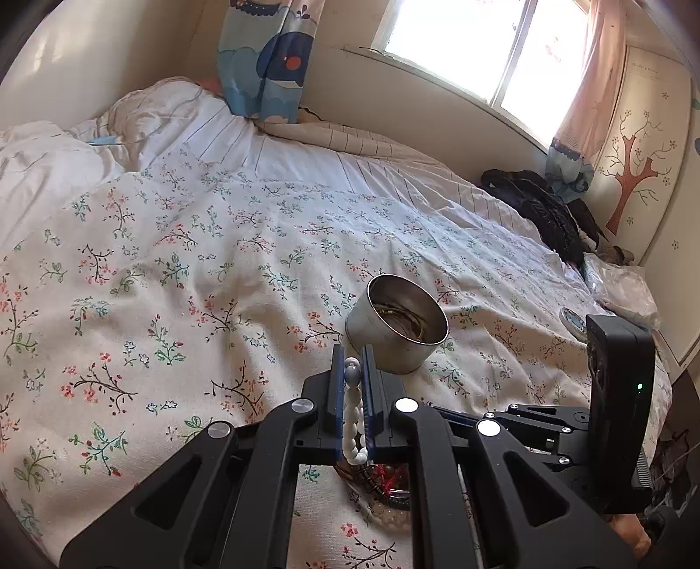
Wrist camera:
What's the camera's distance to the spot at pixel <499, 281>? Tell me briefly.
Close to 445 millimetres.
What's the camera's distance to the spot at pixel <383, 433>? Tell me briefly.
Close to 69 millimetres.
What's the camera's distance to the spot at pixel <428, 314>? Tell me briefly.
Close to 303 millimetres.
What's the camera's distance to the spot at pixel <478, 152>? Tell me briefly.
Close to 1085 millimetres.
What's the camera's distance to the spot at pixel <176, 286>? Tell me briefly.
Close to 235 millimetres.
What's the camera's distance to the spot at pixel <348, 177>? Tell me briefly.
Close to 677 millimetres.
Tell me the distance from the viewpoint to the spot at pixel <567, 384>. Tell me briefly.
290 millimetres.
